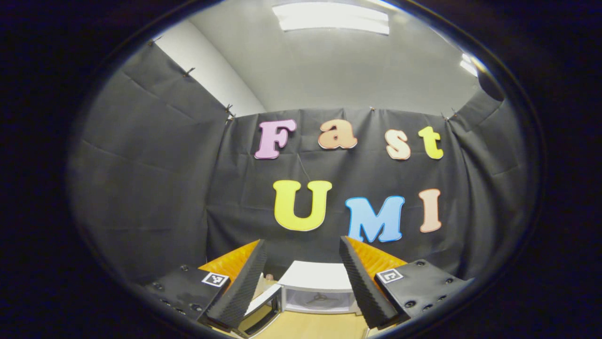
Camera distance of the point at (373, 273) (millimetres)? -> 70 millimetres
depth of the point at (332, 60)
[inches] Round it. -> 59 inches
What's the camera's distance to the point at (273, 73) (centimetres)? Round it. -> 189 centimetres
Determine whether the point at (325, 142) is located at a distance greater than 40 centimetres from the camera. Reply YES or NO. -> YES
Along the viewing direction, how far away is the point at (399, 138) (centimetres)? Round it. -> 90 centimetres
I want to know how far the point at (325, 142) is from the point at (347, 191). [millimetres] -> 400 millimetres
